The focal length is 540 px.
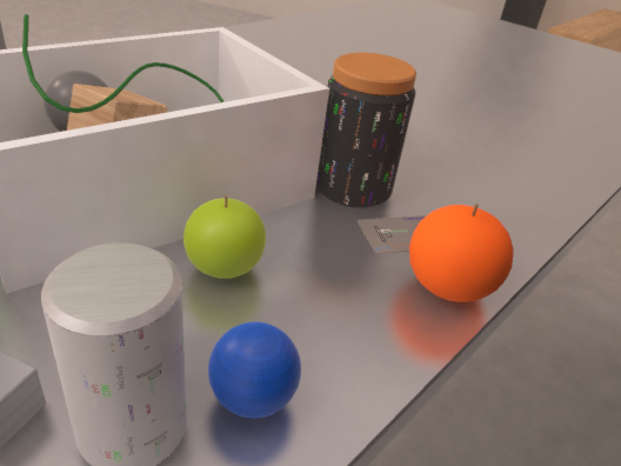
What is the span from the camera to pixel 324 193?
0.562m

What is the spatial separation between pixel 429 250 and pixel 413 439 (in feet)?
2.444

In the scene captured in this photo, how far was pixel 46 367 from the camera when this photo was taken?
0.356 metres

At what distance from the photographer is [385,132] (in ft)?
1.662

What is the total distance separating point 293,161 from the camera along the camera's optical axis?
1.703 feet

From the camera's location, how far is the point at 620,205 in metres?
1.896

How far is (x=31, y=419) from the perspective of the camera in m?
0.325

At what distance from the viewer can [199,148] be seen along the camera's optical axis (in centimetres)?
44.4

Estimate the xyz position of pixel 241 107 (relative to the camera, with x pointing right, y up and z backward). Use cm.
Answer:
(-5.7, 10.5, -44.8)

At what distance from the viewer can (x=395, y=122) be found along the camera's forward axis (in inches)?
19.91

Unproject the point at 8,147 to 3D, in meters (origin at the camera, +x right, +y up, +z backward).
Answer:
(-0.202, 0.057, -0.350)

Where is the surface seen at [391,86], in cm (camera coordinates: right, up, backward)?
(7.2, 13.1, -48.3)

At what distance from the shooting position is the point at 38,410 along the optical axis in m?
0.328
